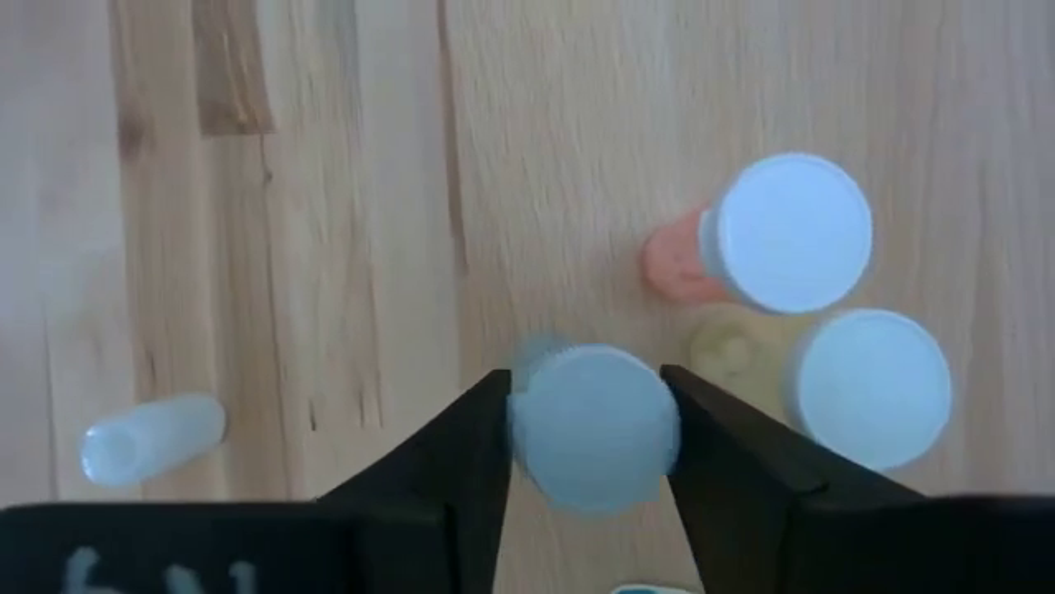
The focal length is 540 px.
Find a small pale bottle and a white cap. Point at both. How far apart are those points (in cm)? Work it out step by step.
Small pale bottle: pixel (154, 439), depth ≈ 23.1 cm
White cap: pixel (871, 390), depth ≈ 9.0 cm
Difference in the image plane ≈ 22.7 cm
Depth difference = 23.1 - 9.0 = 14.1 cm
Straight-line distance = √(difference in the image plane² + depth difference²) = √(22.7² + 14.1²) = 26.7 cm
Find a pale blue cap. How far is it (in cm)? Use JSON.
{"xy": [594, 428], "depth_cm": 8.6}
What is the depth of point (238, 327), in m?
0.289
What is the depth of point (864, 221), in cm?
8.8
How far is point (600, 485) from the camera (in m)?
0.086
